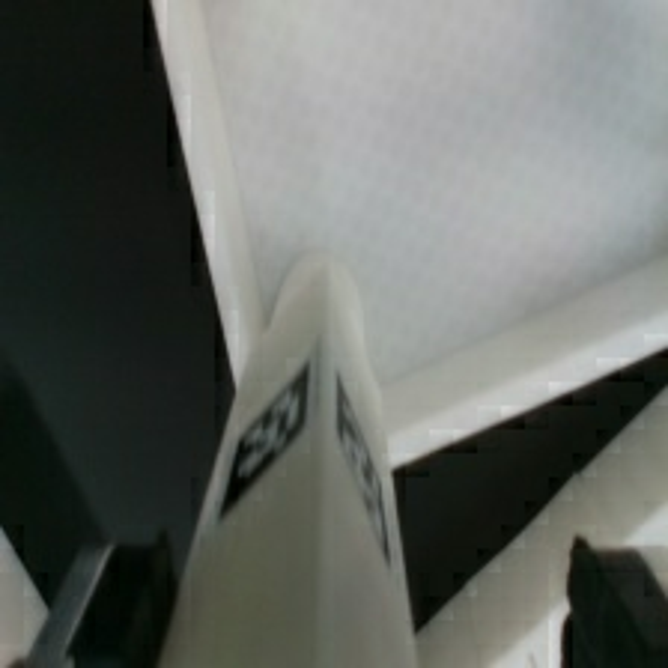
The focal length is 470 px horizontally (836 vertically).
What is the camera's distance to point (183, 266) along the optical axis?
0.568 ft

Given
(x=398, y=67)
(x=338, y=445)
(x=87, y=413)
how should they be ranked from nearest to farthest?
1. (x=338, y=445)
2. (x=398, y=67)
3. (x=87, y=413)

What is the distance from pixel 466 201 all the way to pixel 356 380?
7.3cm

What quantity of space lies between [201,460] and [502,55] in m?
0.14

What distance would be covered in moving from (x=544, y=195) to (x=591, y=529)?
6.8 cm

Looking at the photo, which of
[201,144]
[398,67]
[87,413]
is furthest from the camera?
[87,413]

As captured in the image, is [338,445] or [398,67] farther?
[398,67]

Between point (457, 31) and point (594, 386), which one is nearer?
point (457, 31)

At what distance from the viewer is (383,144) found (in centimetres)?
16.4

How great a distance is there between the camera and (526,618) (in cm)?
16.7

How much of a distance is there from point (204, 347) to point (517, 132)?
121 millimetres

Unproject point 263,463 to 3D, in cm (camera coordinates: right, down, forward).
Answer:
(-1.4, 1.4, 8.7)

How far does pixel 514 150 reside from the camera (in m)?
0.16

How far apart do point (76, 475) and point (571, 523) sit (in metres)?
0.19

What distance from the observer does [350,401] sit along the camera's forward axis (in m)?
0.10

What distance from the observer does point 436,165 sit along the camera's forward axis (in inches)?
6.50

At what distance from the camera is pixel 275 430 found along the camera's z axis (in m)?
0.09

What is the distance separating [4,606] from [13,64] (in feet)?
0.38

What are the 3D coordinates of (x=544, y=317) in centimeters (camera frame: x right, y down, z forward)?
(7.5, -0.2, 17.2)

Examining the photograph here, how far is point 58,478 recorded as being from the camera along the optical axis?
0.19 meters

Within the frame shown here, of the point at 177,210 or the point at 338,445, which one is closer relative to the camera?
the point at 338,445

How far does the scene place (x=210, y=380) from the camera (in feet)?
0.59

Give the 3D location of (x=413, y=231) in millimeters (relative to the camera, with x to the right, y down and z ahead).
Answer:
(27, -20, 169)
